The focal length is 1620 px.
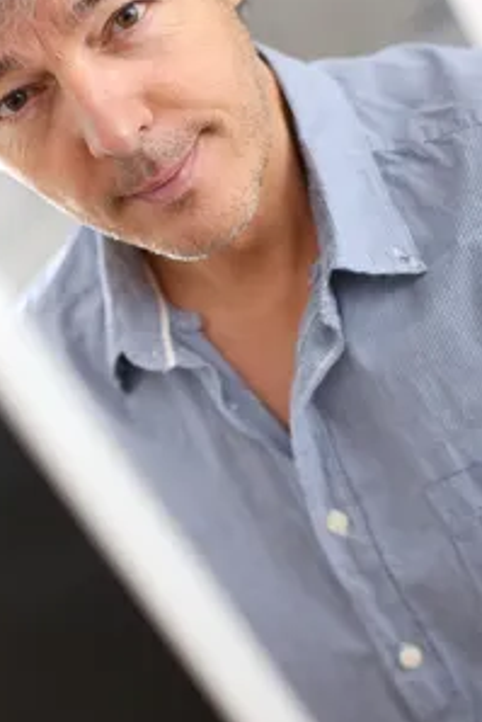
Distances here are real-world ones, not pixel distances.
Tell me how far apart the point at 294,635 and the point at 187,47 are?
500mm

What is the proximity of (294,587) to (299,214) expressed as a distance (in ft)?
1.05

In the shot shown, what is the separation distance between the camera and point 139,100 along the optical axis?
1.24 meters

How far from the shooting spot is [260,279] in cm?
139

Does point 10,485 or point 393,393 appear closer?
point 10,485

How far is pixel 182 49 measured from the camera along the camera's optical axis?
49.4 inches

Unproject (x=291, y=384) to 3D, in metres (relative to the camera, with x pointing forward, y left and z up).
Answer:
(1.35, -0.04, -0.02)

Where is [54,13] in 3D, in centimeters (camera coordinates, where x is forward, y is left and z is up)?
(120, 14, 26)

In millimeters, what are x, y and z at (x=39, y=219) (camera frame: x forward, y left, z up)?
(2928, 364, 256)

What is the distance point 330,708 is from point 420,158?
0.47m

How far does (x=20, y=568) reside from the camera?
16.7 inches

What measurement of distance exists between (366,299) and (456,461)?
0.15m

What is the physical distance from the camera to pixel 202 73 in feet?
4.17

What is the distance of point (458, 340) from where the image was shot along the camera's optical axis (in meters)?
1.25

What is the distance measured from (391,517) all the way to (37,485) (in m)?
0.89

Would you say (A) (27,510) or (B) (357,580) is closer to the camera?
(A) (27,510)

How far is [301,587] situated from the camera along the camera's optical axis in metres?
1.36

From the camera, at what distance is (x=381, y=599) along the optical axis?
4.27 ft

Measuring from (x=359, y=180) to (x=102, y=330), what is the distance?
1.00ft

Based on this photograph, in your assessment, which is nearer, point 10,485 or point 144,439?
point 10,485

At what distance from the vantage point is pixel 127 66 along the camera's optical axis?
123 centimetres

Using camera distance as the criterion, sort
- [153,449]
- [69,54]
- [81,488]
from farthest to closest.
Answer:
[153,449] > [69,54] > [81,488]

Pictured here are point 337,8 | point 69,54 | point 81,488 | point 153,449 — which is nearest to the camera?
point 81,488
